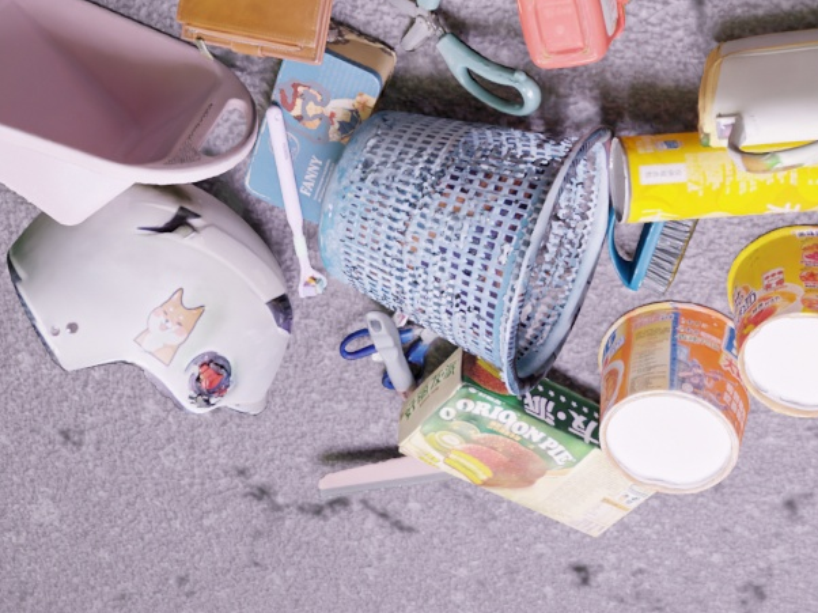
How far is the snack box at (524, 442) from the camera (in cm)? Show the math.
Opposite edges: (411, 393), (651, 495)
True size across the line of sight ≈ 24.9 cm
Apparent size = √((651 - 411)² + (495 - 393)²) = 261 px
Focal length ≈ 1250 px
Depth = focal length · true size / apparent size = 1250 · 24.9 / 261 = 119.3 cm
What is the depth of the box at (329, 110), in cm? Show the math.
Opposite edges: (355, 30), (271, 204)
True size across the line of sight ≈ 16.8 cm
Apparent size = √((355 - 271)² + (204 - 30)²) = 193 px
Depth = focal length · true size / apparent size = 1250 · 16.8 / 193 = 108.8 cm
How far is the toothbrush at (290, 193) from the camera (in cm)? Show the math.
Opposite edges: (275, 105), (314, 296)
True size across the line of sight ≈ 16.9 cm
Apparent size = √((314 - 275)² + (296 - 105)²) = 195 px
Depth = focal length · true size / apparent size = 1250 · 16.9 / 195 = 108.3 cm
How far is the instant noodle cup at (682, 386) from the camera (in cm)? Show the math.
Opposite edges: (674, 301), (674, 493)
True size across the line of sight ≈ 17.3 cm
Apparent size = 493 - 301 = 192 px
Depth = focal length · true size / apparent size = 1250 · 17.3 / 192 = 112.6 cm
